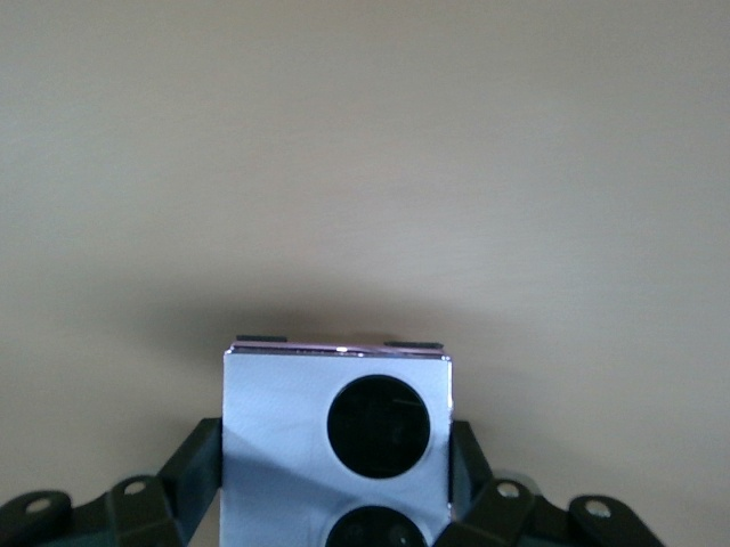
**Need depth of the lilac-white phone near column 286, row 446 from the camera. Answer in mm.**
about 142 millimeters

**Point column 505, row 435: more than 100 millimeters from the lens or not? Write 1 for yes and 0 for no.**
1

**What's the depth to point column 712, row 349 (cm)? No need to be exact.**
about 18 centimeters

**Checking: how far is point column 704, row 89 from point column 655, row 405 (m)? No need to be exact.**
about 0.14 meters

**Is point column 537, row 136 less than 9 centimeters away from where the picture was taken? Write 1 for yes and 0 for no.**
0

